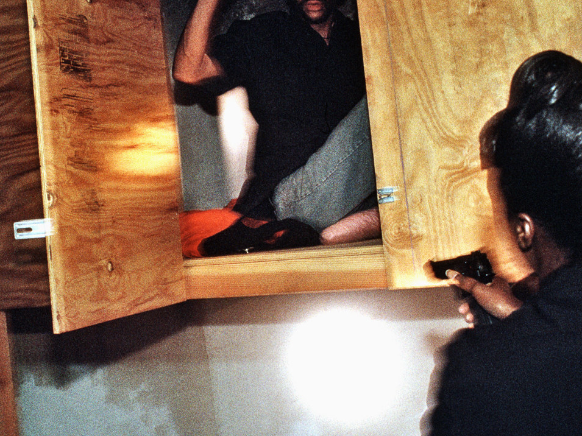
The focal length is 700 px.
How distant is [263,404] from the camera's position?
3390 mm

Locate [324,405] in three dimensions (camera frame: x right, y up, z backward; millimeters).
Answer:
(156, -866, -3258)

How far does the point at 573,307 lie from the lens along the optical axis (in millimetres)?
1367

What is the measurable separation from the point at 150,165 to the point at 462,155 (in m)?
1.04

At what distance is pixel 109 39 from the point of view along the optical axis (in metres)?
2.23

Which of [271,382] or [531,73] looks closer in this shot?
[531,73]

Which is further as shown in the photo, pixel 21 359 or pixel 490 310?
pixel 21 359

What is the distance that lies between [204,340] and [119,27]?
68.8 inches

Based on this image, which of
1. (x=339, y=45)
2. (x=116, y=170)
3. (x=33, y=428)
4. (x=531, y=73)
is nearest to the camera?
(x=531, y=73)

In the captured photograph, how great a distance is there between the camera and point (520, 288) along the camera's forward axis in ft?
6.56

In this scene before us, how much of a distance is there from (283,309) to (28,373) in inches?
67.6

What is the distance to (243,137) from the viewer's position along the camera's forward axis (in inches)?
126

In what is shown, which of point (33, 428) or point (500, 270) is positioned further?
point (33, 428)

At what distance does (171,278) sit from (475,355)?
1355mm

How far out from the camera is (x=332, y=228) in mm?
2734

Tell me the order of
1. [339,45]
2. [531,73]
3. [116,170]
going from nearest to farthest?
1. [531,73]
2. [116,170]
3. [339,45]

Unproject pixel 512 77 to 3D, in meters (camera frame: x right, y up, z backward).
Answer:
(0.62, 0.39, -1.96)

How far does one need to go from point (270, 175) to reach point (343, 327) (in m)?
0.77

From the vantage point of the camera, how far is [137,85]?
2353mm

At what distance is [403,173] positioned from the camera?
2112 millimetres

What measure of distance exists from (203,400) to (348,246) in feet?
5.11

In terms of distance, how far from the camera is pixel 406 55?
6.81ft

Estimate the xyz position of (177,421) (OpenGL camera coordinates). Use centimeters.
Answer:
(-58, -104, -361)
